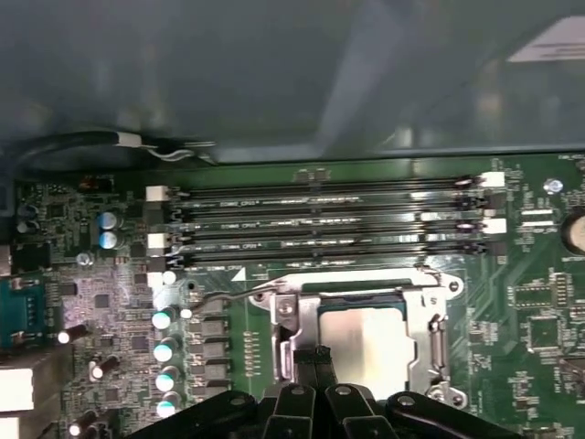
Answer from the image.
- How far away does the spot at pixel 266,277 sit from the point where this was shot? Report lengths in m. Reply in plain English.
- The camera is 0.173 meters from the spot at pixel 266,277.
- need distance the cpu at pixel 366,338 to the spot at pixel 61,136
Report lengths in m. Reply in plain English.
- Looks like 0.144 meters.
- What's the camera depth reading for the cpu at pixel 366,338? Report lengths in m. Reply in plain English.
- The camera is 0.167 meters from the cpu at pixel 366,338.
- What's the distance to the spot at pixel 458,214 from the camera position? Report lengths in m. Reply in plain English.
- Its depth is about 0.171 meters.
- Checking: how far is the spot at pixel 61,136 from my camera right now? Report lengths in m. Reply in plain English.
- 0.113 meters from the camera.
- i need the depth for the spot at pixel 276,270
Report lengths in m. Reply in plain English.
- Maybe 0.173 meters.
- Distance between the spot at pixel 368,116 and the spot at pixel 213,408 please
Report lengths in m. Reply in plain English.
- My estimate is 0.096 meters.
